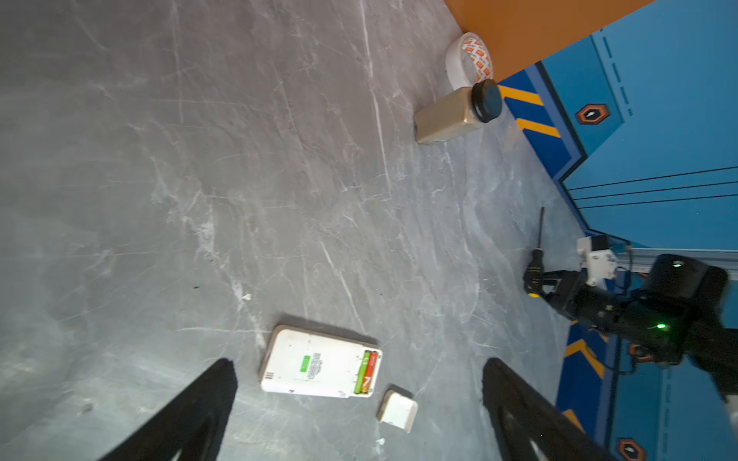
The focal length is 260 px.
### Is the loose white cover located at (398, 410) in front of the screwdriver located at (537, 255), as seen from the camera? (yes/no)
yes

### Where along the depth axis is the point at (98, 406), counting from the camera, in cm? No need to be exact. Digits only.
19

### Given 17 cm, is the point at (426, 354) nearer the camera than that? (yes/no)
no

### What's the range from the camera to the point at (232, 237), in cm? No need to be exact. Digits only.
25

